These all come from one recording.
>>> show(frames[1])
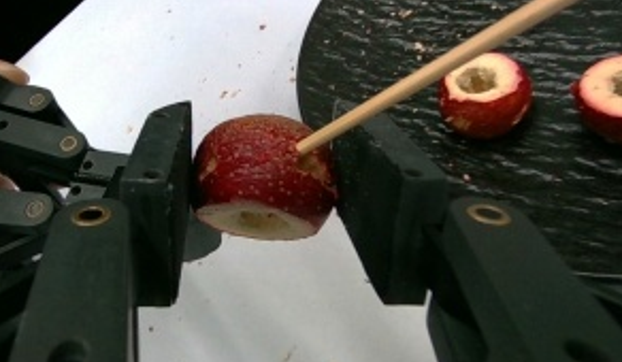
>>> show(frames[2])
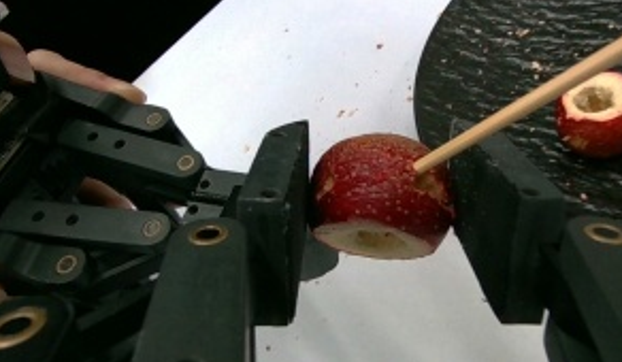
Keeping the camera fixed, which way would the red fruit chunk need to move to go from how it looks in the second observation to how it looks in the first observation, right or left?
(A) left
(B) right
(A) left
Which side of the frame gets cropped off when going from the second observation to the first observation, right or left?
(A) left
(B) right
(A) left
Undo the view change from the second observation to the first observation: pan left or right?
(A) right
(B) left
(B) left
